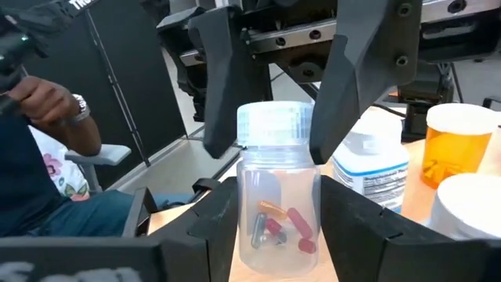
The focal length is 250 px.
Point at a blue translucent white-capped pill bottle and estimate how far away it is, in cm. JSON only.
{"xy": [277, 169], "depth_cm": 8.3}
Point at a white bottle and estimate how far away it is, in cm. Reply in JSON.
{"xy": [371, 155], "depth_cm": 17.3}
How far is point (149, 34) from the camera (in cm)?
213.6
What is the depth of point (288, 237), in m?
0.089
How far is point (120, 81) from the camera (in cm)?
199.6
